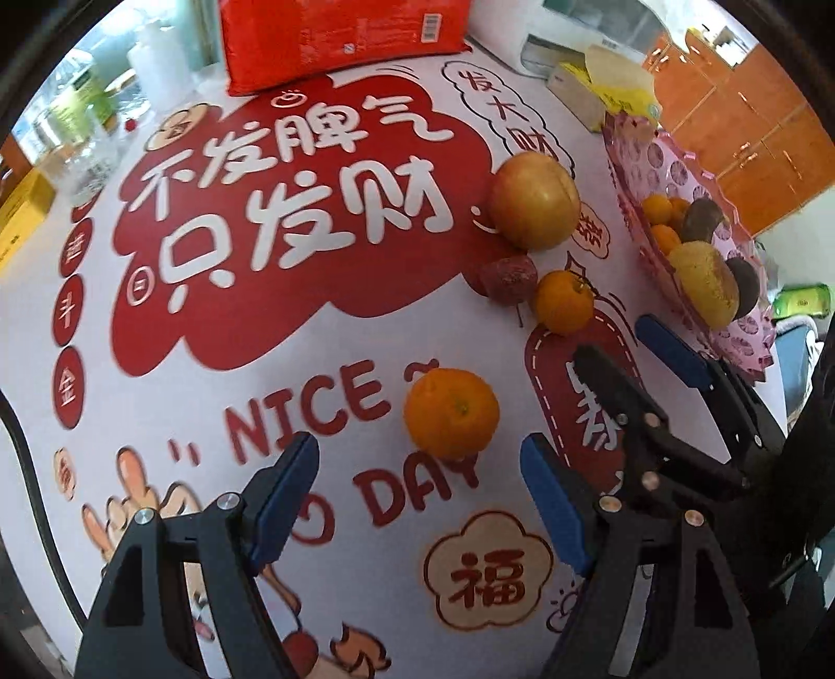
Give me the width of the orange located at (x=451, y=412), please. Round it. 5 cm
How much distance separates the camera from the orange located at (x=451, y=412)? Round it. 14 cm
